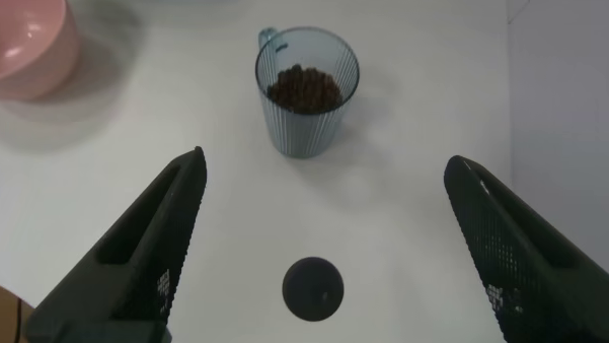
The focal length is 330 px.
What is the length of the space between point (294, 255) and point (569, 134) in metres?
0.28

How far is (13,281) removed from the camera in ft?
0.99

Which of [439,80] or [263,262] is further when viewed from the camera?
[439,80]

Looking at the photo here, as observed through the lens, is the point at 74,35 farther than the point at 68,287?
Yes

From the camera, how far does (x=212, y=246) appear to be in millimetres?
324

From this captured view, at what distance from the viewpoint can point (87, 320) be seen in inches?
2.46

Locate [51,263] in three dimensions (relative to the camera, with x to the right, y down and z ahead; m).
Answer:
(-0.244, 0.088, 0.309)

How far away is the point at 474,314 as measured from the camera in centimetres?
31.9

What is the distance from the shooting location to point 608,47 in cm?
28.4

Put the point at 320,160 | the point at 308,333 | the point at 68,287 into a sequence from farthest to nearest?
the point at 320,160 → the point at 308,333 → the point at 68,287

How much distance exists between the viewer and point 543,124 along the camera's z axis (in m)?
0.34

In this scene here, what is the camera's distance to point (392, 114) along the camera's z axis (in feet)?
1.27

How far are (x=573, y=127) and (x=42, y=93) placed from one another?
0.52 m

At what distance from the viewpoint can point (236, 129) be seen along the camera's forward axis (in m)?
0.37

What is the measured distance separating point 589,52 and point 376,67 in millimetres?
202

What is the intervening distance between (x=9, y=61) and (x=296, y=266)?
1.293 feet

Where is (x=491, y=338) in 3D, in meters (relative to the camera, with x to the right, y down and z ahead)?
(0.181, 0.161, 0.313)

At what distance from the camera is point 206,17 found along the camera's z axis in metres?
0.42

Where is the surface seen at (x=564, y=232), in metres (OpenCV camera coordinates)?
(0.229, 0.054, 0.288)

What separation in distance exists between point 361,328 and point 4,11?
1.663 feet

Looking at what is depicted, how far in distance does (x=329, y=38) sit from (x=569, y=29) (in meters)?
0.25

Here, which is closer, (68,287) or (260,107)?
(68,287)

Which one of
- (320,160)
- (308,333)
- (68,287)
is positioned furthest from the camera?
(320,160)
